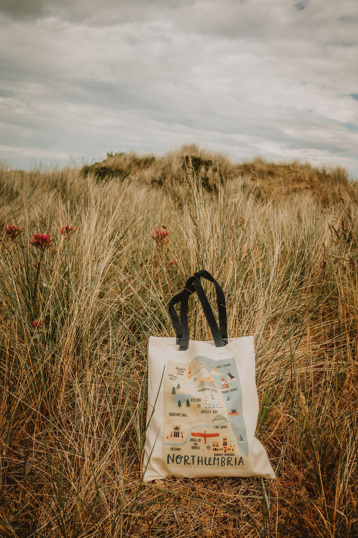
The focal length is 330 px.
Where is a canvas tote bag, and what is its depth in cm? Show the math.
Pixel: (202, 399)
Edges: (195, 273), (207, 475)
Size in the image = √((207 − 195)² + (475 − 273)²) = 202 px
Real size ≈ 57.8 cm
Distance from the camera = focal length × real size ÷ size in the image = 330 × 57.8 ÷ 202 = 94.4 cm
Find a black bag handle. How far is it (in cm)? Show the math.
Pixel: (206, 309)
Edges: (195, 273), (216, 346)
Size in the image = √((216 − 195)² + (346 − 273)²) = 76 px
Real size ≈ 24.3 cm
Distance from the camera = focal length × real size ÷ size in the image = 330 × 24.3 ÷ 76 = 105.5 cm
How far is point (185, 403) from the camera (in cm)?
93.0
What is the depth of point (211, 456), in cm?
90.0
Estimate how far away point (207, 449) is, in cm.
90.2
